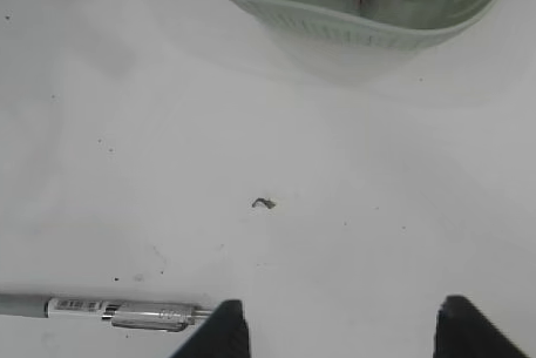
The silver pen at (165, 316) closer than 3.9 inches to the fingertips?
No.
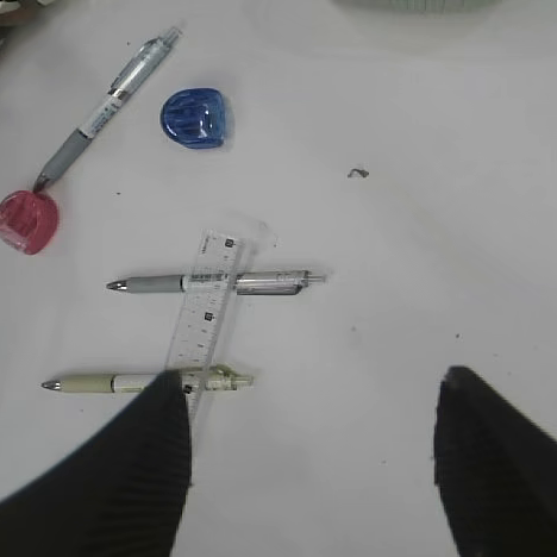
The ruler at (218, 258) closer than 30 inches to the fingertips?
Yes.
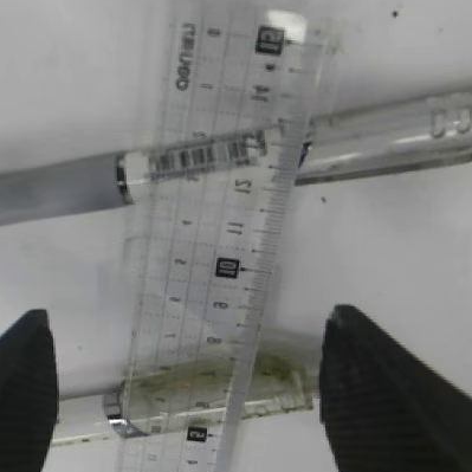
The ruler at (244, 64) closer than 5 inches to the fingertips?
Yes.
